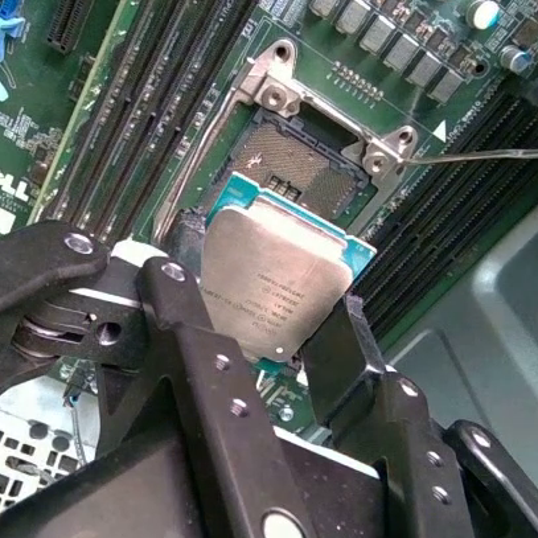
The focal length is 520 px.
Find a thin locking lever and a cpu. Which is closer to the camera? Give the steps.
Thin locking lever: pixel (505, 152), depth ≈ 18.5 cm
Cpu: pixel (270, 290), depth ≈ 14.5 cm
Compare the depths: 14.5 < 18.5
Answer: cpu
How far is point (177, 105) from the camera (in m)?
0.190
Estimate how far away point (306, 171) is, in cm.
20.2
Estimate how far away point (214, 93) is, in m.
0.188
